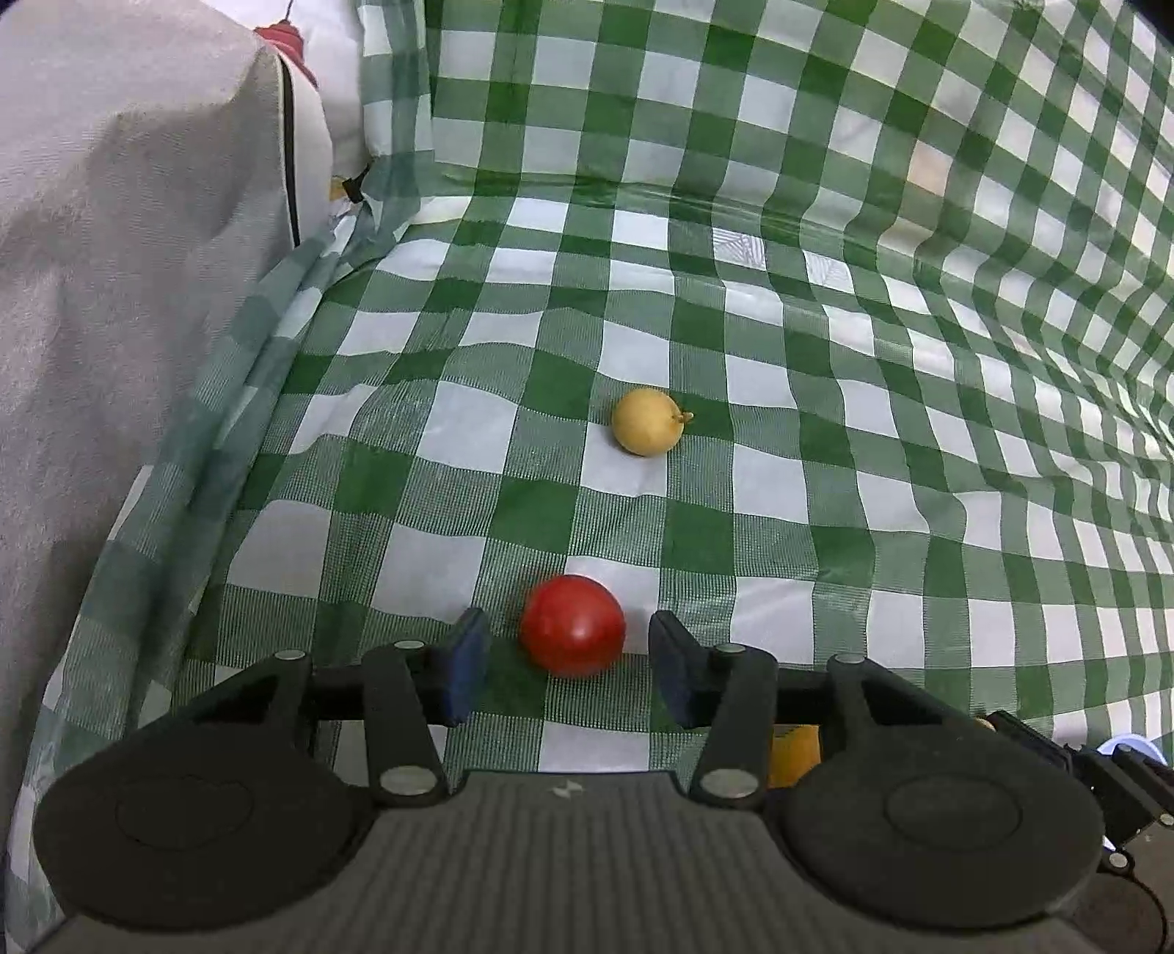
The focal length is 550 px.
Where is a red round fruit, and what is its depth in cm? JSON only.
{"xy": [573, 624], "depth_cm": 13.7}
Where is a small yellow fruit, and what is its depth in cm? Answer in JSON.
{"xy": [646, 422], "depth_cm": 19.4}
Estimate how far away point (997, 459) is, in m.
0.23
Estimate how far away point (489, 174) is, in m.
0.29
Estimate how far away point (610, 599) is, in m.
0.15
